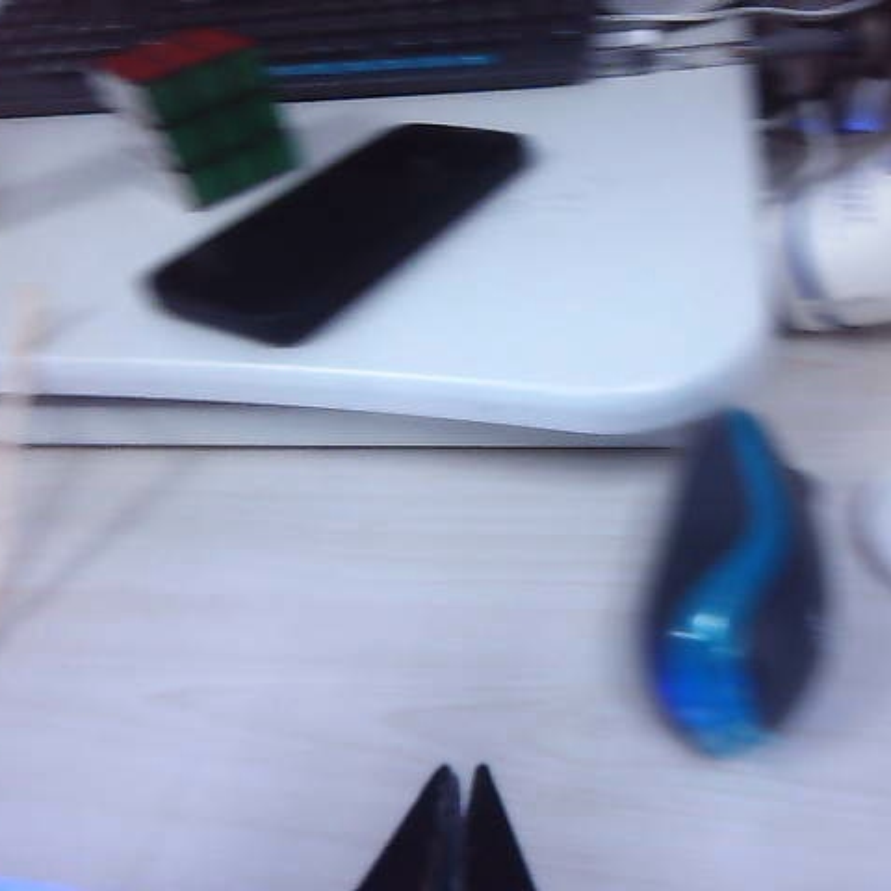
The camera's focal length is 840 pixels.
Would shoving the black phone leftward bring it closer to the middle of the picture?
no
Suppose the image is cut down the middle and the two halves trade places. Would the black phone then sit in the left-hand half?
no
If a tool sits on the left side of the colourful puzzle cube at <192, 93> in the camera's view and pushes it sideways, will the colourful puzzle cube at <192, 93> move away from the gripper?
no
